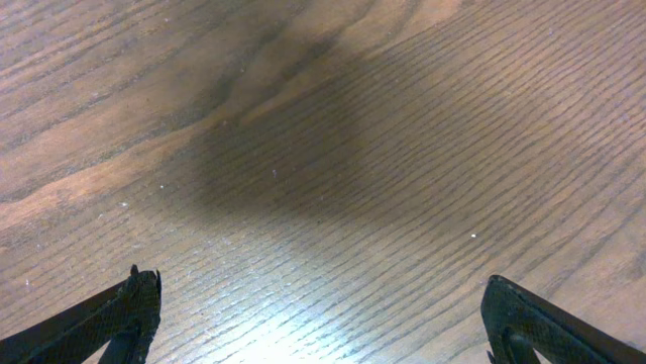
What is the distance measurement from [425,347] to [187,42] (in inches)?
8.22

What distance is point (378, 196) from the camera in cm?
17.7

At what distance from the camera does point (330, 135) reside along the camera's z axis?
17.9 centimetres

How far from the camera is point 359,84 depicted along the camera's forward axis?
0.183 meters

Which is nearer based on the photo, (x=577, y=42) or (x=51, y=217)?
(x=51, y=217)

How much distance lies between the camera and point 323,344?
16.9 cm

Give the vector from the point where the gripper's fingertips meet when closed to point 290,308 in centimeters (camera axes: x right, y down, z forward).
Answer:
(-1.5, 3.2, 7.5)

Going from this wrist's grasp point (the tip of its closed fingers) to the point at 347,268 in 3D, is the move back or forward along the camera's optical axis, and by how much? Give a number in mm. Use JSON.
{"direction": "forward", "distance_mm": 78}

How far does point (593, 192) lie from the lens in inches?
7.20

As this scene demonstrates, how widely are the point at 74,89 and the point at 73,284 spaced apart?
0.103 metres

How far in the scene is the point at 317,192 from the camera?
0.176m

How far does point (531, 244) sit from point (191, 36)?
0.220 meters

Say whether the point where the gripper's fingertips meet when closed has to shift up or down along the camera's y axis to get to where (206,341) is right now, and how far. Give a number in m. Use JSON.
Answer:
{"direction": "down", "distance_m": 0.047}

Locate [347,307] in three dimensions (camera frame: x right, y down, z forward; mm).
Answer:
(15, 67, 171)

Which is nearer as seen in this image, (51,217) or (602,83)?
(51,217)

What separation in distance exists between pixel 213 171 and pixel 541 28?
20.6cm

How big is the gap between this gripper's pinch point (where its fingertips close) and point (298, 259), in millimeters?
79

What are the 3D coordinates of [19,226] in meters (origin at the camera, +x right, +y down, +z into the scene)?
(-0.155, 0.024, 0.168)

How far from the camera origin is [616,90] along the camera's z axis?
189mm

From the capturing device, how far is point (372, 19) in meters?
0.187

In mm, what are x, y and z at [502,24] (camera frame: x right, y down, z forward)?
(107, -91, 190)

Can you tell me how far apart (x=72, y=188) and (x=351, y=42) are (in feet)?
0.558

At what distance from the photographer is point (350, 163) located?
0.585 ft

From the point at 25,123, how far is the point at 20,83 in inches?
0.89
